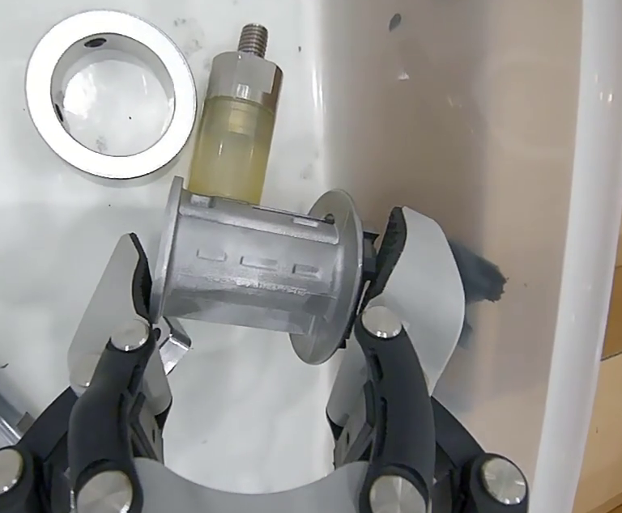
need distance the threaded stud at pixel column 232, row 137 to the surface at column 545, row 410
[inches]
roughly 4.3 inches
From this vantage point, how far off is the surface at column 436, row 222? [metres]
Looks like 0.110 metres.
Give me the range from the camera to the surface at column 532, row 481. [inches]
The depth is 4.0 inches.
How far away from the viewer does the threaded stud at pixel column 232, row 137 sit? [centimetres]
Approximately 11.8 centimetres.
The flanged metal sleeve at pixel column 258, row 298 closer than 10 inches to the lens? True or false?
True
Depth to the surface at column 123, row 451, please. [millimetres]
It's roughly 65 millimetres from the lens.
